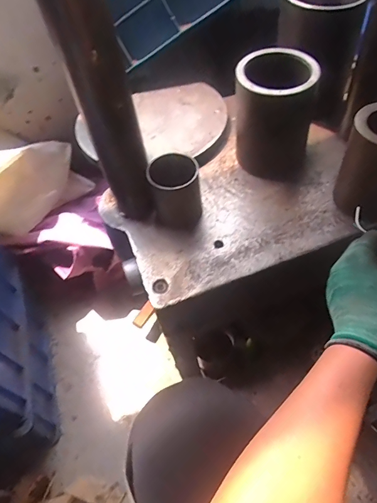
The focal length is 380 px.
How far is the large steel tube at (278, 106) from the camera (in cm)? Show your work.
Endpoints: (277, 47), (277, 180)
Actual size ≈ 20.2 cm
Apparent size = 180 - 47 = 133 px
Depth = focal length * actual size / apparent size = 380 * 20.2 / 133 = 57.7 cm
